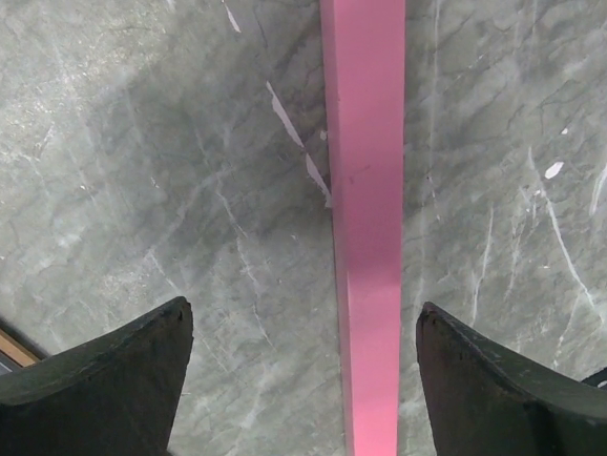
- Sideways, where's the pink bar at (361, 21) compared to the fingertips (inches)?
- Right 0.6 inches.
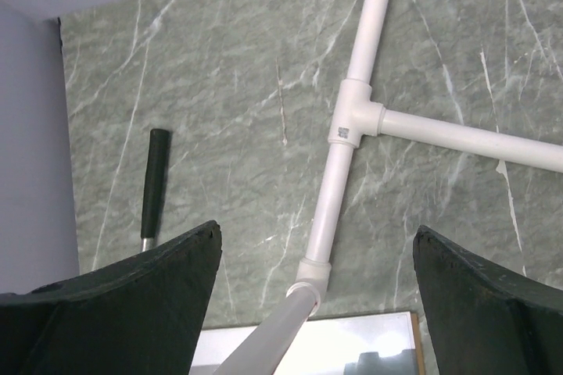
- Sideways, where's the black-handled metal rod at (159, 136) compared to the fingertips (inches)?
- Left 7.6 inches.
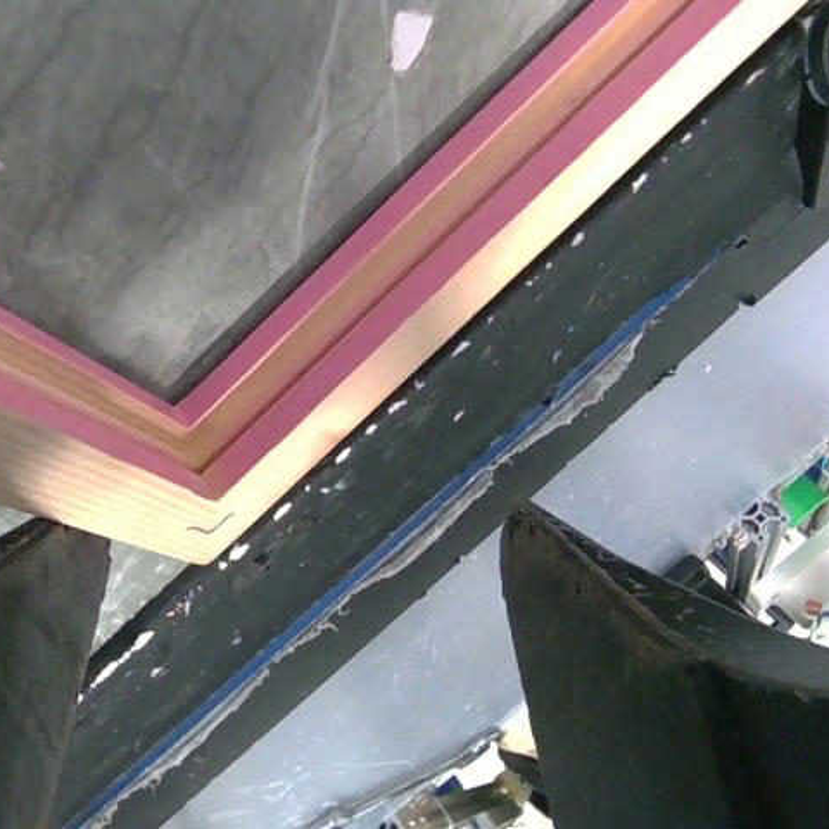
- Sideways, where's the pink bar at (341, 370) compared to the fingertips (inches)?
- Right 0.3 inches.
